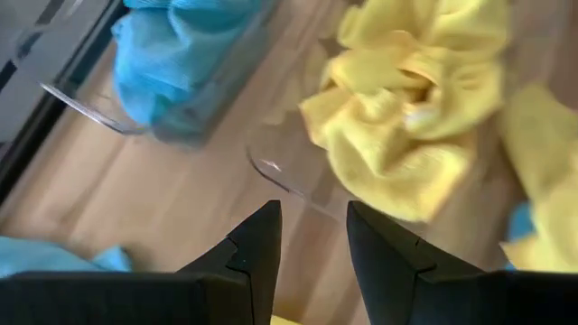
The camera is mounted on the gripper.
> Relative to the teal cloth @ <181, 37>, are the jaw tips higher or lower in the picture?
lower
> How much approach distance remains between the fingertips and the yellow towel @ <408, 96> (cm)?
15.0 cm
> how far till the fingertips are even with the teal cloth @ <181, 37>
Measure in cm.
17.4 cm
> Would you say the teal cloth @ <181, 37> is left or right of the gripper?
left
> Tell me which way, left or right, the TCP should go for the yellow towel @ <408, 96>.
right
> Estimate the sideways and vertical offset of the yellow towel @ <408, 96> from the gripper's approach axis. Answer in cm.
8.6 cm right / 2.7 cm up
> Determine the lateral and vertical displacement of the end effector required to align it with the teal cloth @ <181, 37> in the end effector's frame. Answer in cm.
10.4 cm left / 7.4 cm up
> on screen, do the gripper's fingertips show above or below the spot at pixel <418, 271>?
above
